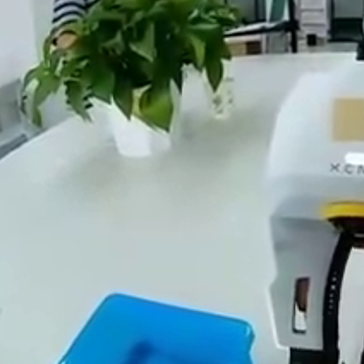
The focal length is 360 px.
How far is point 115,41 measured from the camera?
20.31 inches

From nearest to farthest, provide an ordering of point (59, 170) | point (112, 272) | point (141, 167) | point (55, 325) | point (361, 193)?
1. point (361, 193)
2. point (55, 325)
3. point (112, 272)
4. point (141, 167)
5. point (59, 170)

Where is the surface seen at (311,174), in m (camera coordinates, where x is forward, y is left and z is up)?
(0.099, -0.037, 0.002)

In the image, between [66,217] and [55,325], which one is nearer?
[55,325]

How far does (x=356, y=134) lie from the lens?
0.094 metres

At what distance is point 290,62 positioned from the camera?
4.549ft

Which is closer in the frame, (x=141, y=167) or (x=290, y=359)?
(x=290, y=359)

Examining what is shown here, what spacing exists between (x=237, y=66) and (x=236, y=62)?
0.288 ft

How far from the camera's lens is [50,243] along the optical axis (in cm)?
48.4

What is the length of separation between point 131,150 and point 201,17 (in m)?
0.272

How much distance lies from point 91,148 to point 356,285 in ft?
2.200

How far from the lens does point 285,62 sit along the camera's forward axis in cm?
139.7

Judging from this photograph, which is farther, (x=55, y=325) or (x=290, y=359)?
(x=55, y=325)

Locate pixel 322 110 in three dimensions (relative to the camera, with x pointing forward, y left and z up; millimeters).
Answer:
(102, -41, 22)

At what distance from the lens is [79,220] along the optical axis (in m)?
0.518

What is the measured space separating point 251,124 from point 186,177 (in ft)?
0.785

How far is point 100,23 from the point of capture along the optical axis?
1.865ft

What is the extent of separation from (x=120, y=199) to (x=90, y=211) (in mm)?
51

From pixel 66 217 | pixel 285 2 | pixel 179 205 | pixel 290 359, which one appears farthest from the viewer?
pixel 285 2

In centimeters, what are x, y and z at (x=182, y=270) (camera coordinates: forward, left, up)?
(36.3, 0.2, -8.8)

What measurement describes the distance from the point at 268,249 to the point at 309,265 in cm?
20.6

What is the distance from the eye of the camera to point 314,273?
0.504ft

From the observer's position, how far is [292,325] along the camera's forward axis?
0.154 m
